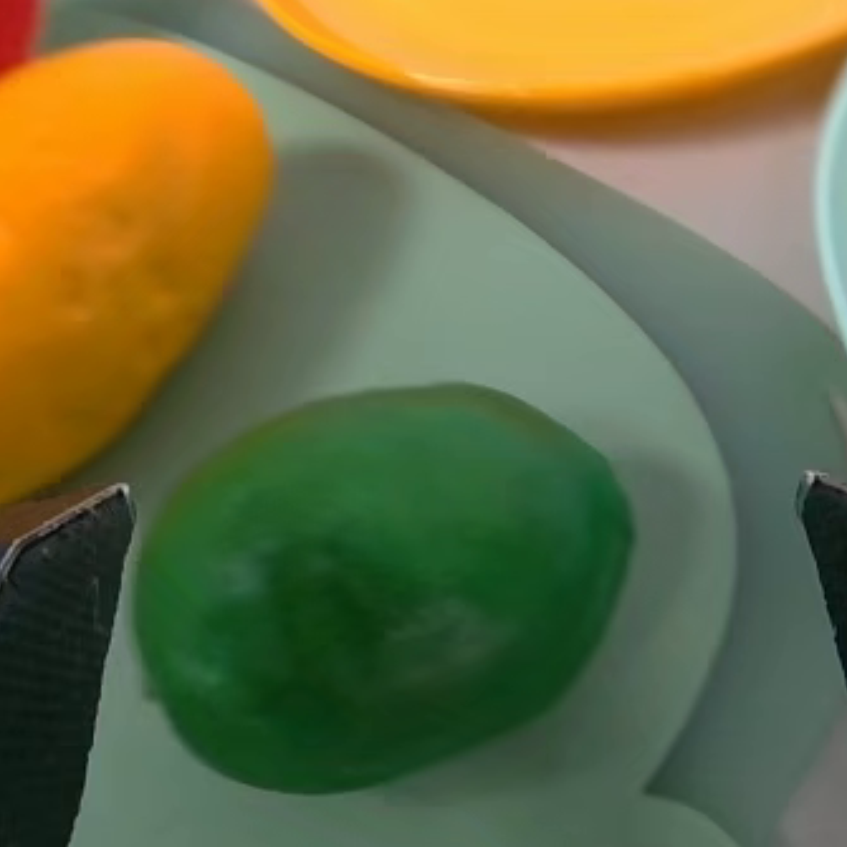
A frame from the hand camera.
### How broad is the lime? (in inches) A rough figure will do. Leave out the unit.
3

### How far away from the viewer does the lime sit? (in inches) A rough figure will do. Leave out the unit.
5

